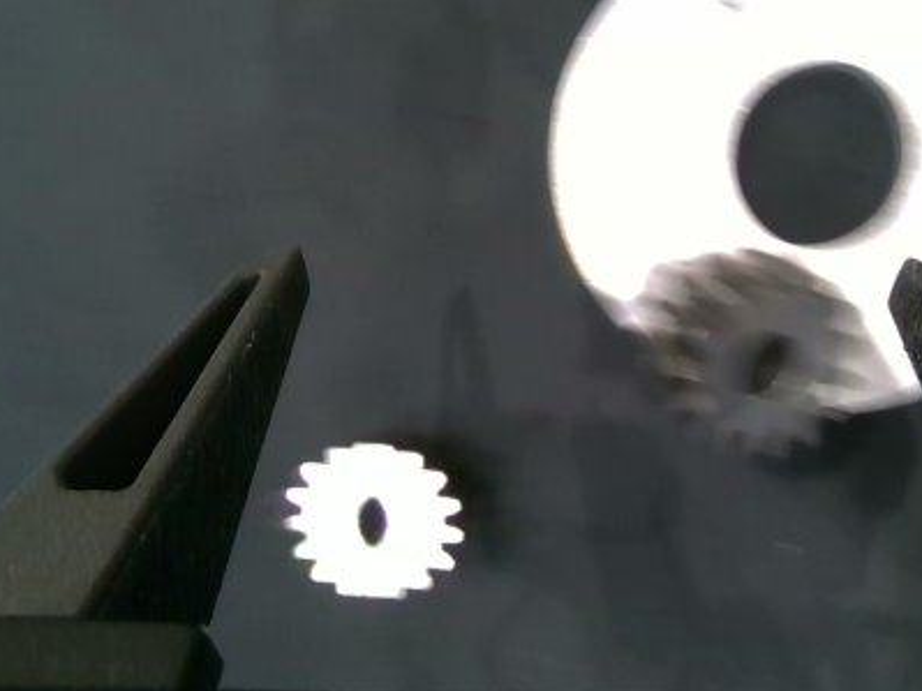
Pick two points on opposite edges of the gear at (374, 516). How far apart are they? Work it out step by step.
Actual size ≈ 4.1 cm
Opposite edges: (374, 444), (374, 597)
Size in pixels = 597 - 444 = 153 px
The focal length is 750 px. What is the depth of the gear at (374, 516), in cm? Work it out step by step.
Distance from the camera = focal length * actual size / size in pixels = 750 * 4.1 / 153 = 20.1 cm
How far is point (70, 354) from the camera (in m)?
0.238
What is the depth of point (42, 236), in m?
0.239
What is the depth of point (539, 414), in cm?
22.0
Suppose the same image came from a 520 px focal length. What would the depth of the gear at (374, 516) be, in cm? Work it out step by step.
Distance from the camera = focal length * actual size / size in pixels = 520 * 4.1 / 153 = 13.9 cm
